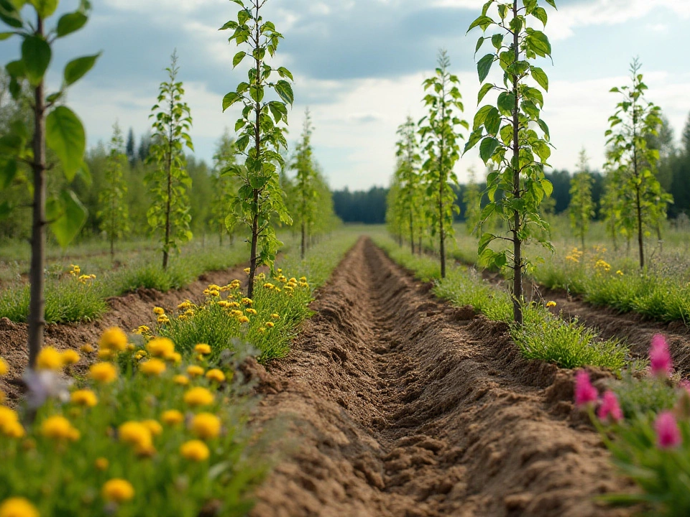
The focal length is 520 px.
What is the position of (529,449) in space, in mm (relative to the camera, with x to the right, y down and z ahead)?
(1057, 1092, 2909)

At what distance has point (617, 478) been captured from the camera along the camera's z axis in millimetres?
2270

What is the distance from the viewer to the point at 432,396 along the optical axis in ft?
16.7

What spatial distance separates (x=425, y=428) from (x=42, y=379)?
319cm

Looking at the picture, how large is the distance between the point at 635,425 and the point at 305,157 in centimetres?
1460

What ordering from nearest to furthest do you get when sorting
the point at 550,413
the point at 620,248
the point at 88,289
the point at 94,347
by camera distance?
the point at 550,413 → the point at 94,347 → the point at 88,289 → the point at 620,248

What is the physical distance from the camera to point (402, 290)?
11960mm

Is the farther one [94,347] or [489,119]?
[94,347]

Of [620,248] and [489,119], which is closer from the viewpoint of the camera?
[489,119]

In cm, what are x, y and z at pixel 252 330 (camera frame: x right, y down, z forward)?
(-88, 69, 498)

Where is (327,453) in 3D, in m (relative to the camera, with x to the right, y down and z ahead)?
(-0.11, 1.26, 3.34)

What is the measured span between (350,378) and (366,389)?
0.22 meters

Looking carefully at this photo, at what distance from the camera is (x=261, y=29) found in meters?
6.24

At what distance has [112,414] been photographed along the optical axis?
2454mm

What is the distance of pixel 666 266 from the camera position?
336 inches

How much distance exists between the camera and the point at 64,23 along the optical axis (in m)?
2.84

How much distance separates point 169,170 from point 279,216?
17.4 ft

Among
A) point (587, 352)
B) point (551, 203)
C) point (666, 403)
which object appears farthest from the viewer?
point (551, 203)

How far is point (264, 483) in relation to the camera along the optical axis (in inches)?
95.8

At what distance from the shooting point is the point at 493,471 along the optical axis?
3.10 m

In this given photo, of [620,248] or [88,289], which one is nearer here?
[88,289]

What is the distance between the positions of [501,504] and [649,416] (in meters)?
1.00

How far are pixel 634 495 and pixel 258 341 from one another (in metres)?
3.56
